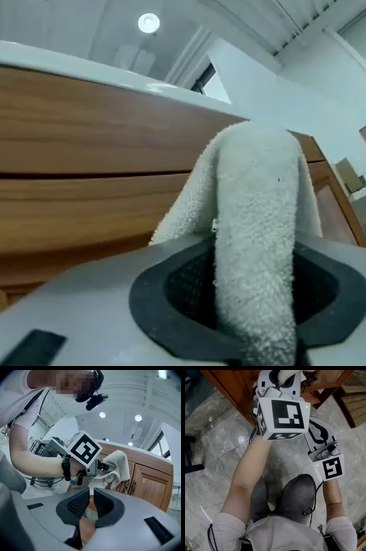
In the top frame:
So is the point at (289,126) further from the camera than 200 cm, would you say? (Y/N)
Y
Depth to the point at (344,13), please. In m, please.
1.177 m
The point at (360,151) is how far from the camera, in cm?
161.2 cm
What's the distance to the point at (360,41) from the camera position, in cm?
123.5 cm
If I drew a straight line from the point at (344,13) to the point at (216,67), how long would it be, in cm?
324.1 cm
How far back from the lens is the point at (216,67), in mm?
3951 mm
